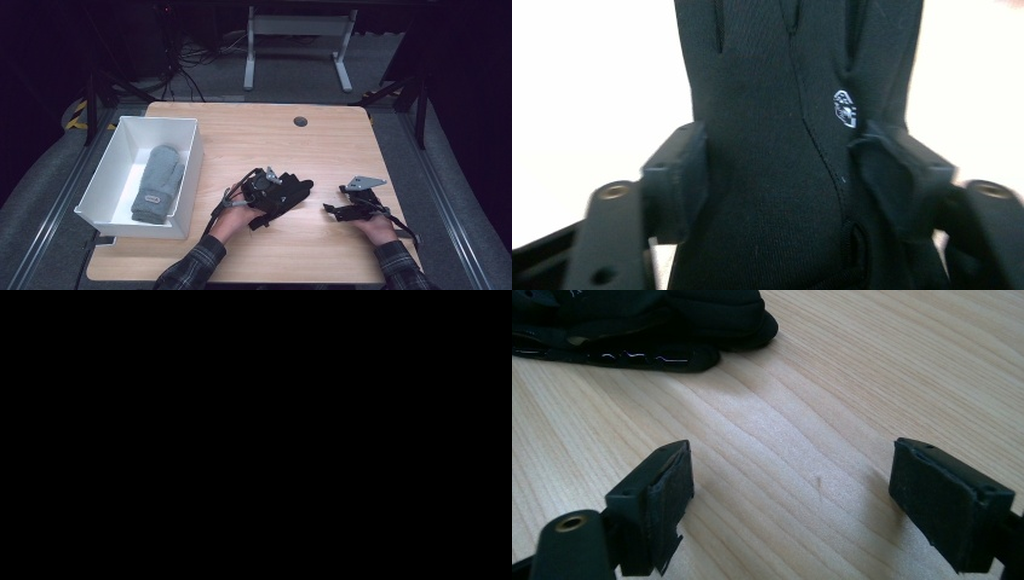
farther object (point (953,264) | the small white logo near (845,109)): the small white logo near (845,109)
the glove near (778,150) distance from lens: 104 mm
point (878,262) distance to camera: 91 mm
